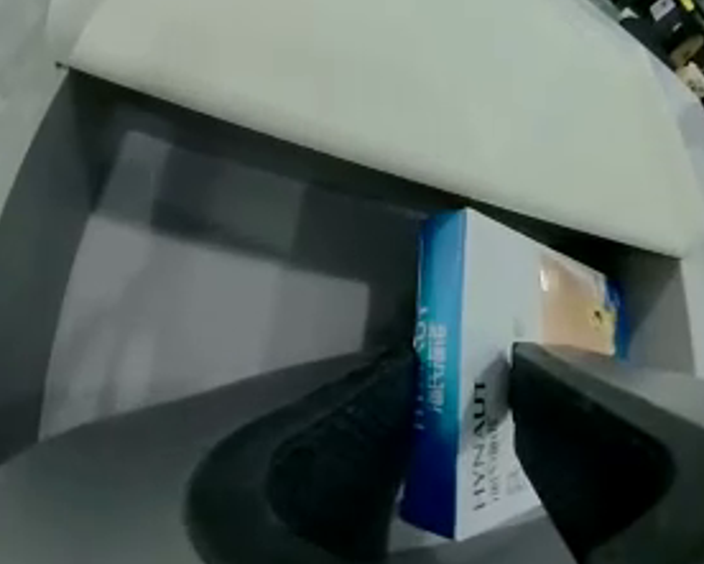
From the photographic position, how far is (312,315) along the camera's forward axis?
0.151 metres

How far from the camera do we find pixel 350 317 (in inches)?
6.13

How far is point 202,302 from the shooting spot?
0.457 ft

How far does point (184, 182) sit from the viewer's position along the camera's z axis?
0.471ft

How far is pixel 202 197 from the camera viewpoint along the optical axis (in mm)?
145

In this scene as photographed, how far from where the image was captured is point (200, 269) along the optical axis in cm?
14.1

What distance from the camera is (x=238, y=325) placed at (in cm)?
14.2
